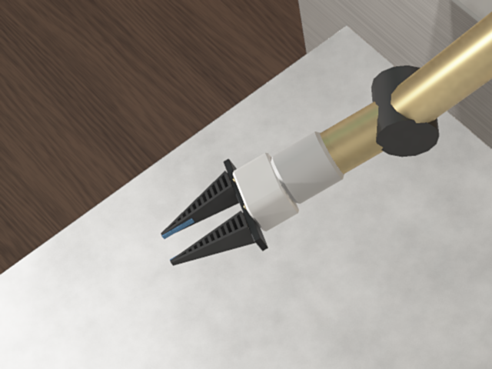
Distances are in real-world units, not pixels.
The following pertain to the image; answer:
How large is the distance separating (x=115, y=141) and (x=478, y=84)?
1.827 metres

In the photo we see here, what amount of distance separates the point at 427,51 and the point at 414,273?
551 mm

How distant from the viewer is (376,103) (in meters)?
1.427

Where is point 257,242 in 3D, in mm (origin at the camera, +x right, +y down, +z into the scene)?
(10, 48, 1418)

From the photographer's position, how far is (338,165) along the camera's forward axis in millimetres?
1428

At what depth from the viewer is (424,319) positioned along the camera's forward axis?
1.827 m

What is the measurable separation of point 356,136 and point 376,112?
1.01 inches

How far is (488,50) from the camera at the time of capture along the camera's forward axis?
4.128ft

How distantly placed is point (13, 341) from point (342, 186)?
402 mm

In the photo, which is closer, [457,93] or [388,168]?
[457,93]

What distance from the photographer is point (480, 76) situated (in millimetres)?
1293

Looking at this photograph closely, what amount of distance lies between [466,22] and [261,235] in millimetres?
838

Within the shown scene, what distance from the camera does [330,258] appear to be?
6.180 feet

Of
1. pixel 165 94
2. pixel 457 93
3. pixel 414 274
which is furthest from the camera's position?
pixel 165 94

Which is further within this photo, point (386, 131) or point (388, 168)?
point (388, 168)

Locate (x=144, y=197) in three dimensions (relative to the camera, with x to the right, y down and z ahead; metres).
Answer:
(-0.115, 0.015, 1.960)

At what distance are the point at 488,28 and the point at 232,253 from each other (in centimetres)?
70.8

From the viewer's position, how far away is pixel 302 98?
2.011 meters

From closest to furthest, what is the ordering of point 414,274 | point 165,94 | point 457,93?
point 457,93
point 414,274
point 165,94

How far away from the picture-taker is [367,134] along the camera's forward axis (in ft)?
4.657

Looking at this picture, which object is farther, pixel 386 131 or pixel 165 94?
pixel 165 94

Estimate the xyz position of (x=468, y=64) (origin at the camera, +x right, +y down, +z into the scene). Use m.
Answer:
(0.166, -0.089, 1.288)

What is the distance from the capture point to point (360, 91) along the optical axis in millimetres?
2005
